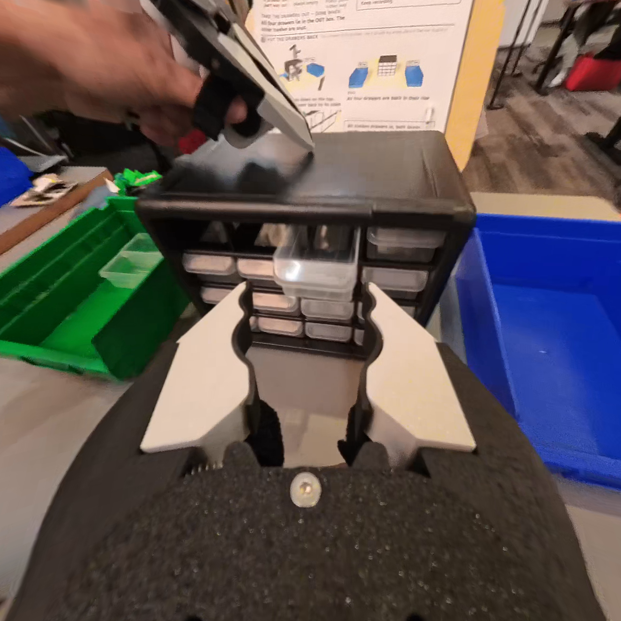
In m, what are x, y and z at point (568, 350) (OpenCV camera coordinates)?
(0.326, 0.051, 0.330)

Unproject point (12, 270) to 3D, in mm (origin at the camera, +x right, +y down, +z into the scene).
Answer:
(-408, -55, 356)

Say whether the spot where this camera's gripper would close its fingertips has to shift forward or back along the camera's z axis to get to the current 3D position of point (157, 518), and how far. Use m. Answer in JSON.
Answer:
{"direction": "back", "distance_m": 0.106}

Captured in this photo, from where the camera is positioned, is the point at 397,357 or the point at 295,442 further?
the point at 295,442

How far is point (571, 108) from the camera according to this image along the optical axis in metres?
2.624

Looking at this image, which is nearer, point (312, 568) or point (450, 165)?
point (312, 568)

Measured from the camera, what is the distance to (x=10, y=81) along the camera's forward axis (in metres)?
0.168

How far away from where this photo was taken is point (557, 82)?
3.050 metres

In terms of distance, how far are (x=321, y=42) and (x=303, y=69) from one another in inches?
1.46

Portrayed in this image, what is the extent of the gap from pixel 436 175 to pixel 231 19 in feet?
0.661

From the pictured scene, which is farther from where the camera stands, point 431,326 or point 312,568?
point 431,326

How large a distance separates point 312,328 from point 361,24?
40.7cm

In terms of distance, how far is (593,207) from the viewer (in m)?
0.519

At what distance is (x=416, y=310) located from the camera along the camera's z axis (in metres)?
0.252

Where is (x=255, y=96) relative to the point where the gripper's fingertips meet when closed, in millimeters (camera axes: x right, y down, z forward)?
(-40, -143, 41)

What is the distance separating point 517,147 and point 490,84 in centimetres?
184.5

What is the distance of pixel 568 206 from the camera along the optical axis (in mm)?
530

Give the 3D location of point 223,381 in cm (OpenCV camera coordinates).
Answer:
(-2.6, 2.1, 7.7)

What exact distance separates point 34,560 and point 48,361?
0.388m

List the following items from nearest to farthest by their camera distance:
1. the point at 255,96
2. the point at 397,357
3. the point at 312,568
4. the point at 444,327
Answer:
the point at 312,568 < the point at 397,357 < the point at 255,96 < the point at 444,327

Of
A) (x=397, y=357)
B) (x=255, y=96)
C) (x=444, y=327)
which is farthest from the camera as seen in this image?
(x=444, y=327)

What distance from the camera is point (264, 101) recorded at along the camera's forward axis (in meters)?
0.197

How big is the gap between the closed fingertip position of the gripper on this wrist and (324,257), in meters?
0.067

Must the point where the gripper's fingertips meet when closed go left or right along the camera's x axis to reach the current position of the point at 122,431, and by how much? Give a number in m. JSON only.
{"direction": "left", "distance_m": 0.045}

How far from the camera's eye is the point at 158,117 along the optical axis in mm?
213

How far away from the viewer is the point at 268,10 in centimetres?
36.2

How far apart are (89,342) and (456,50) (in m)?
0.643
